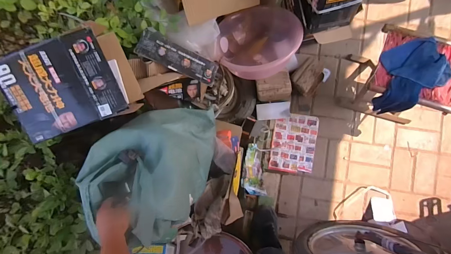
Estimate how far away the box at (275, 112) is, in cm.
109.1
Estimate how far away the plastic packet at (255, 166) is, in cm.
110.7
